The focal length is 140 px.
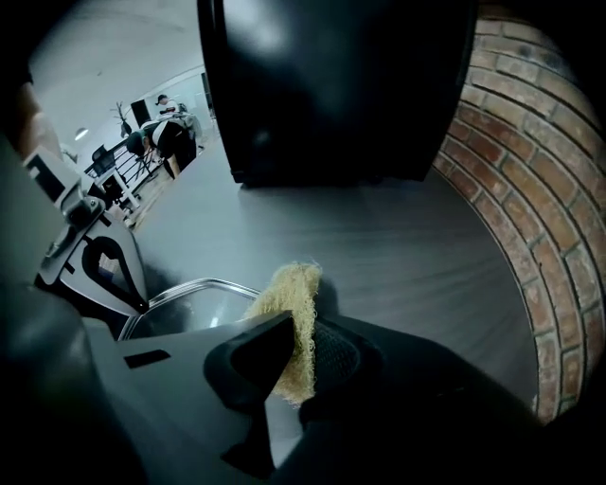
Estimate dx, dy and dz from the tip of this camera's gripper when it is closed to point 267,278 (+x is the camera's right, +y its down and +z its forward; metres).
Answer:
(-0.031, -0.009, 0.046)

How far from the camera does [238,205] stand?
0.228 metres

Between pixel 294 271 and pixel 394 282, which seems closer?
pixel 294 271

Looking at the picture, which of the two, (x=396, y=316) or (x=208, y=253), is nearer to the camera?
(x=396, y=316)

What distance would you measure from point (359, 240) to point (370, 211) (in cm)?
6.6

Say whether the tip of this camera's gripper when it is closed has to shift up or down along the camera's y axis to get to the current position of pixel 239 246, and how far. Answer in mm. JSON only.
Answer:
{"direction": "up", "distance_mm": 43}

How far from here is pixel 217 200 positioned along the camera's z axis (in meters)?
0.238

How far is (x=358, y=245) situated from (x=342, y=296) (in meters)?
0.071

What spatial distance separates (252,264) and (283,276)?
0.189 ft

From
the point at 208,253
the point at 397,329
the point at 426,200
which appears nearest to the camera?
the point at 397,329

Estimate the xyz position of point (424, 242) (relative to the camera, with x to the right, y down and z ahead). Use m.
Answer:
(0.187, 0.005, 0.179)

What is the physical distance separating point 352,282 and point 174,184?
1.508 ft

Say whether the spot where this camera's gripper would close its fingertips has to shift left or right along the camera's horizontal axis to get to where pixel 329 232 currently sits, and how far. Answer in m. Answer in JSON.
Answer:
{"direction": "right", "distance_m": 0.043}

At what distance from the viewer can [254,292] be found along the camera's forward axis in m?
0.139

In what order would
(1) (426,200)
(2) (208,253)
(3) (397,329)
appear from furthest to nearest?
(1) (426,200) → (2) (208,253) → (3) (397,329)

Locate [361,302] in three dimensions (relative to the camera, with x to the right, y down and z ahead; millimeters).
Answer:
(62, 66, 136)

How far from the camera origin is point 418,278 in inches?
5.80

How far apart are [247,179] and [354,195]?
0.196m

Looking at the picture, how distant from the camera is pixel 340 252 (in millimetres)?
173

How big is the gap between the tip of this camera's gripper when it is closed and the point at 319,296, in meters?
0.044

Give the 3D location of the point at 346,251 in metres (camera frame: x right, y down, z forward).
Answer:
(0.055, 0.016, 0.173)

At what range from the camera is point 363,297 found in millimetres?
139

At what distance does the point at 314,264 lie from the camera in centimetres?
16.3

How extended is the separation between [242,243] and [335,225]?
0.129m

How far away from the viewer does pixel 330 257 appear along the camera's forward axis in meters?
0.169

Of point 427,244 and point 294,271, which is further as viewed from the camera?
point 427,244

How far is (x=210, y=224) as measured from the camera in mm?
203
